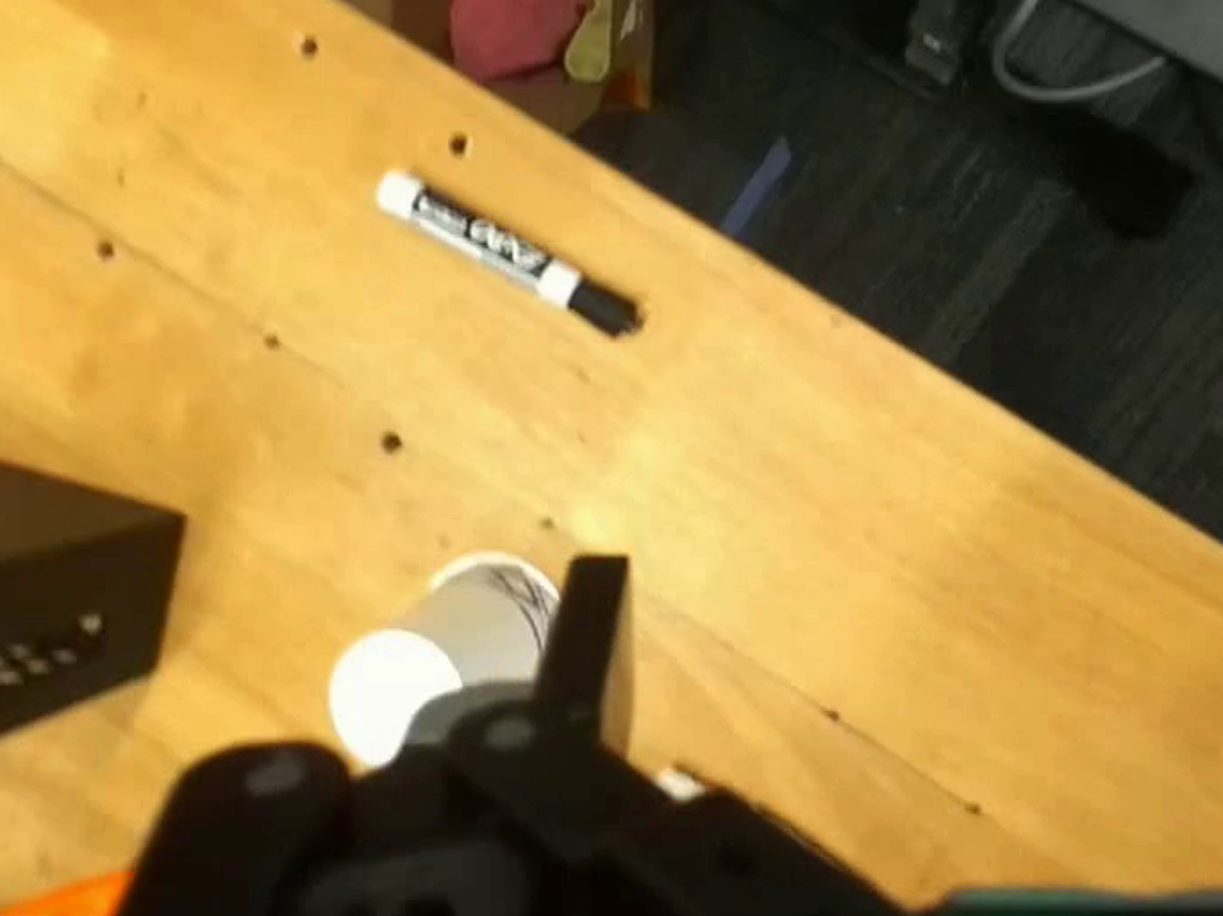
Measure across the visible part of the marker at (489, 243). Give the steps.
True size ≈ 12.6 cm
Edges: (379, 183), (638, 326)
Size in the image = √((638 - 379)² + (326 - 183)²) = 296 px
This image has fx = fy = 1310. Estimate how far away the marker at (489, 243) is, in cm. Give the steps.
Depth = focal length · true size / size in the image = 1310 · 12.6 / 296 = 55.8 cm
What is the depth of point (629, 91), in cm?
145.4
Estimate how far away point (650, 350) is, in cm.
54.0
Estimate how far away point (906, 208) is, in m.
1.51
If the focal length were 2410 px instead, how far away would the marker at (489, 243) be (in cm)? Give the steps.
Depth = focal length · true size / size in the image = 2410 · 12.6 / 296 = 102.6 cm
